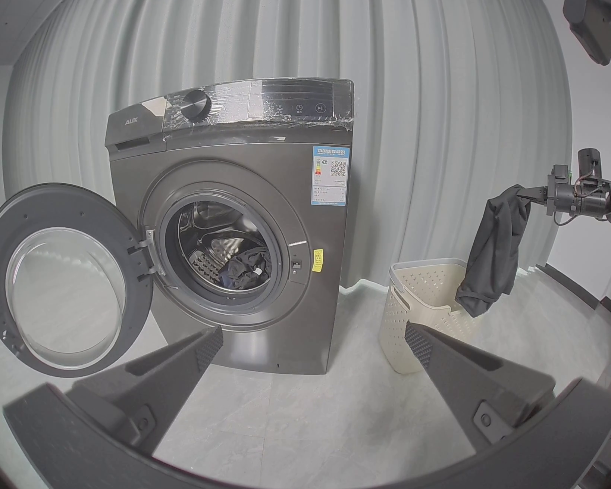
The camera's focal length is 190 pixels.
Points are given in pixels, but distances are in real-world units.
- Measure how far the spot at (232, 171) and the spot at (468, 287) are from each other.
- 61.2 cm
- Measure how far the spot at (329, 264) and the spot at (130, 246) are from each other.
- 47.4 cm
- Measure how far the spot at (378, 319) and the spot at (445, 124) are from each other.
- 101.3 cm
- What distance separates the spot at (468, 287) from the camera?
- 39.1 cm
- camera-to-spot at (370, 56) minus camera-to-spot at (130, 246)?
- 22.3 cm
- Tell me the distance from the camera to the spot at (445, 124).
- 70.4 cm
